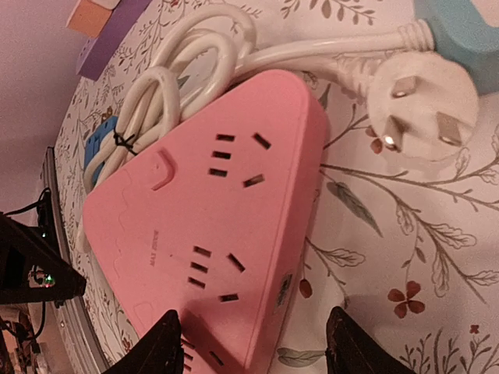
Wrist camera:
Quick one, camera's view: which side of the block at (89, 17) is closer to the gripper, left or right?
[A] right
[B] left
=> A
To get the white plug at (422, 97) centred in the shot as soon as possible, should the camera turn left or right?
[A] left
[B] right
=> B
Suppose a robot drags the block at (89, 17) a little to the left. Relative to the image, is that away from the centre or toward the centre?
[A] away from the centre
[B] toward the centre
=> A
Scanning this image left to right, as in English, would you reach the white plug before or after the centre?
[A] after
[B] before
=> A
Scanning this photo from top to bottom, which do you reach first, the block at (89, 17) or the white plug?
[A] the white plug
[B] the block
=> B
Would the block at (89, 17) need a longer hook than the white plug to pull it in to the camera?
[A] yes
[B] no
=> A
